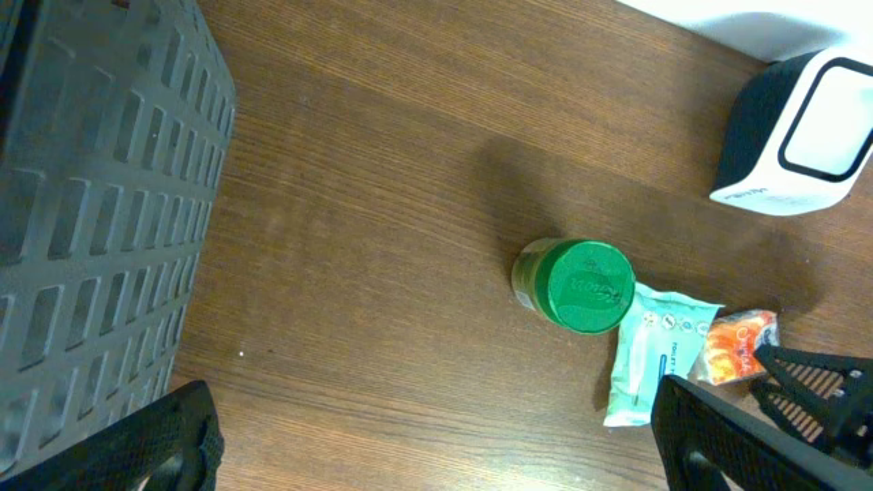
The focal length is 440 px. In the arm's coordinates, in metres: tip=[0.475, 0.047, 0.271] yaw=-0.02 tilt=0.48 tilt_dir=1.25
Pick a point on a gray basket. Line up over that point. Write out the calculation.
Gray basket: at (119, 108)
Going straight down, the gripper lands at: (386, 287)
Error right in the picture ≈ -0.106 m
Error up in the picture ≈ 0.084 m
Picture right, in the arm's axes = (cos(yaw), sin(yaw)) = (cos(-0.02), sin(-0.02)) = (1.000, -0.020)
Picture up, in the arm's axes = (-sin(yaw), cos(yaw)) = (0.020, 1.000)
Move = error right × picture right + error up × picture up = -0.106 × (1.000, -0.020) + 0.084 × (0.020, 1.000) = (-0.104, 0.086) m
Target = tip + move = (0.475, 0.047) + (-0.104, 0.086) = (0.371, 0.133) m
Length of the move = √((-0.104)² + 0.086²) = 0.135 m
Already lined up (within 0.02 m)? 0.135 ≥ 0.02, so no
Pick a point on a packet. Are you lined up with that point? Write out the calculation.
Packet: at (669, 319)
Going straight down, the gripper lands at: (386, 287)
Error right in the picture ≈ 0.242 m
Error up in the picture ≈ -0.027 m
Picture right, in the arm's axes = (cos(yaw), sin(yaw)) = (cos(-0.02), sin(-0.02)) = (1.000, -0.020)
Picture up, in the arm's axes = (-sin(yaw), cos(yaw)) = (0.020, 1.000)
Move = error right × picture right + error up × picture up = 0.242 × (1.000, -0.020) + (-0.027) × (0.020, 1.000) = (0.241, -0.032) m
Target = tip + move = (0.475, 0.047) + (0.241, -0.032) = (0.716, 0.015) m
Length of the move = √(0.241² + (-0.032)²) = 0.243 m
Lined up (within 0.02 m)? 0.243 ≥ 0.02, so no
